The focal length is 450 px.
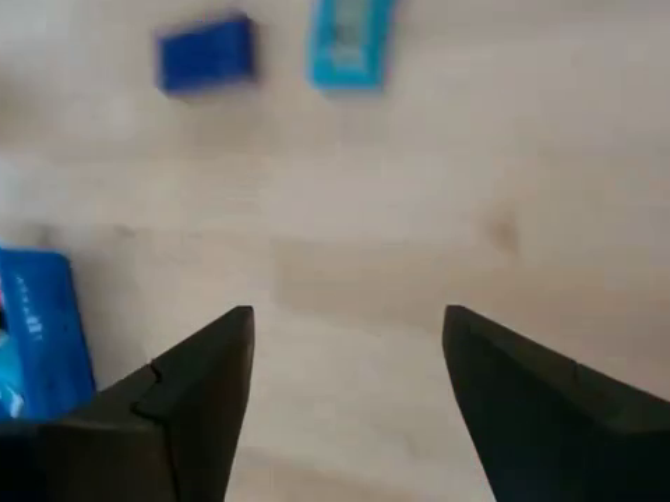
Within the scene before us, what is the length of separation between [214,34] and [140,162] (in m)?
0.102

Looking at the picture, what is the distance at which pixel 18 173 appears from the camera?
1.164 ft

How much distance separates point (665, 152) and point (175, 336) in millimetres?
289

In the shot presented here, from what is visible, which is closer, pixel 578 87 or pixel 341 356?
pixel 578 87

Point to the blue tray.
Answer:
[0, 335]

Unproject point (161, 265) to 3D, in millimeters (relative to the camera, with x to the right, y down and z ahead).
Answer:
(-119, 10, 304)

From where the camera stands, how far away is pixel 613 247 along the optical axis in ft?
0.648

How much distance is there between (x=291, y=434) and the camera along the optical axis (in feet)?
0.919

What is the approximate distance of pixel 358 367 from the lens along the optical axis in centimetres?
25.4

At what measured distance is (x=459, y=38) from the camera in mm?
210

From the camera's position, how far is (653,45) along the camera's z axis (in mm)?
182

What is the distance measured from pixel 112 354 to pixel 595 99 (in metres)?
0.346

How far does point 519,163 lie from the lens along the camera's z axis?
0.679 feet

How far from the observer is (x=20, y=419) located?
13.04 inches

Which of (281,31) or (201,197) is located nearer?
(281,31)

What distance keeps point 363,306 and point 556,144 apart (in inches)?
4.75

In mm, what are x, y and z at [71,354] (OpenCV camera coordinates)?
(-200, 79, 334)

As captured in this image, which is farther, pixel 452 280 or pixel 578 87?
pixel 452 280
